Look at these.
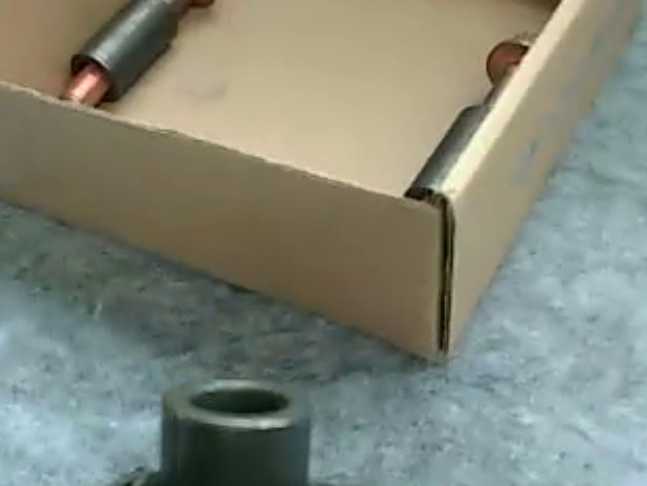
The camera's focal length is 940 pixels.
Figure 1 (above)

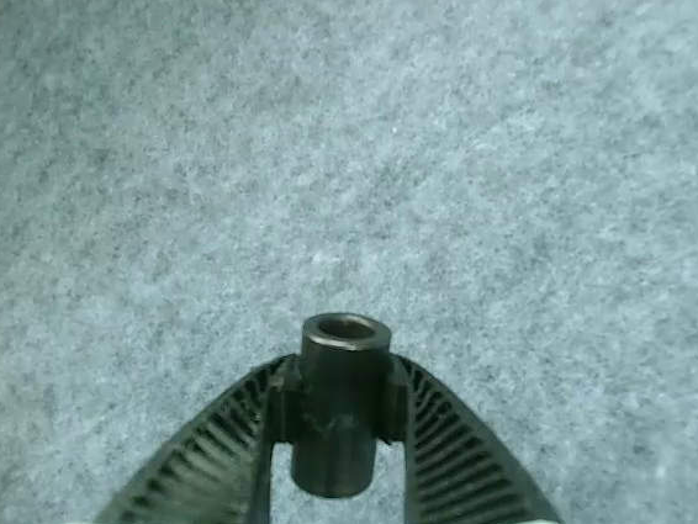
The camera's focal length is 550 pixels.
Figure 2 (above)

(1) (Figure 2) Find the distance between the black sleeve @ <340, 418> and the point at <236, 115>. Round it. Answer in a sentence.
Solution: That's roughly 13cm.
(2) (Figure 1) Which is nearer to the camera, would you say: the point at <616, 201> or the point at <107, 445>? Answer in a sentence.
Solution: The point at <107, 445> is closer.
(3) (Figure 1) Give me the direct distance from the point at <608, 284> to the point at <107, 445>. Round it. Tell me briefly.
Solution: Roughly 13cm in a straight line.
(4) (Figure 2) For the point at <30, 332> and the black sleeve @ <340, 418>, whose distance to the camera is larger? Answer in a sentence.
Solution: The point at <30, 332> is more distant.
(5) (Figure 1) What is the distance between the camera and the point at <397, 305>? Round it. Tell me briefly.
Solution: Maybe 21cm.
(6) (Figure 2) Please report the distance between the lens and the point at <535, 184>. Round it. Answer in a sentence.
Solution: Its depth is about 16cm.
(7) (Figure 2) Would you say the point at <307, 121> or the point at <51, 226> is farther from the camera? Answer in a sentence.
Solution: The point at <51, 226> lies farther out.
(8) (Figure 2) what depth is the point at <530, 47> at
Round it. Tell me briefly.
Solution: Approximately 17cm.
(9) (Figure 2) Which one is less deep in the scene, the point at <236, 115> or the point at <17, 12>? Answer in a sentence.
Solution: The point at <236, 115> is nearer.
